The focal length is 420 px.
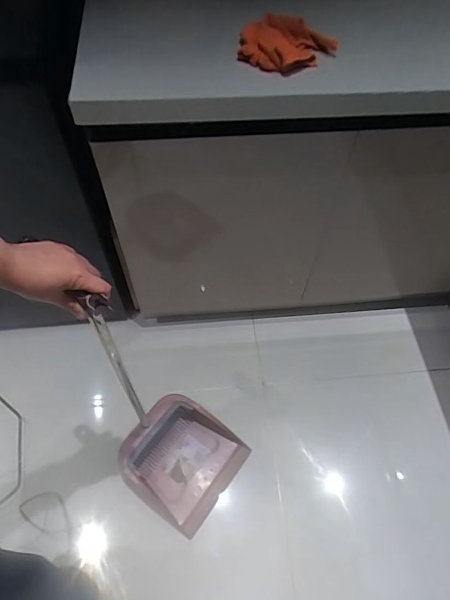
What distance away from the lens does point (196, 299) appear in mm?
1651

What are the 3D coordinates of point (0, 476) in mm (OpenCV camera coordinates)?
(-573, 452, 1086)

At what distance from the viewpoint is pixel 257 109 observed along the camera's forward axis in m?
0.677

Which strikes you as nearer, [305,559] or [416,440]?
[305,559]

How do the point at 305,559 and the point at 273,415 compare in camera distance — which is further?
the point at 273,415

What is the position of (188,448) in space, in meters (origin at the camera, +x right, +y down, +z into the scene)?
(-0.096, 0.390, 1.115)

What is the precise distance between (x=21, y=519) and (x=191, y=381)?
529 mm

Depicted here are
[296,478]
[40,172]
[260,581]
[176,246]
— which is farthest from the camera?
[176,246]

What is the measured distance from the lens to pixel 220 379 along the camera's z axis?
1.227m

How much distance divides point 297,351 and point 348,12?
34.03 inches

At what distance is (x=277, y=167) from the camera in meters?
0.871

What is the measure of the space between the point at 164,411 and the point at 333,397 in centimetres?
49.1

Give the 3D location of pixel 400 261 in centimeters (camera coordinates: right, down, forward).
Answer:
(50.8, -11.2, 123.0)

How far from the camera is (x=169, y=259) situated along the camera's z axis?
151.7 centimetres

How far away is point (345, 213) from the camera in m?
1.101

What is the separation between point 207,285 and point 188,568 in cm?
89.8

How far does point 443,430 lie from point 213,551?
70.5 cm

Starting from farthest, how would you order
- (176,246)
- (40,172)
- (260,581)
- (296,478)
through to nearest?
(176,246)
(296,478)
(260,581)
(40,172)

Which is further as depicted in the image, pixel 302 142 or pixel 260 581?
pixel 260 581

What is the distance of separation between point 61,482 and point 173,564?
34.1 cm

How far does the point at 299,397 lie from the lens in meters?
1.217

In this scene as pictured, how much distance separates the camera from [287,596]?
991mm

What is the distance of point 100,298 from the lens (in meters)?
0.518
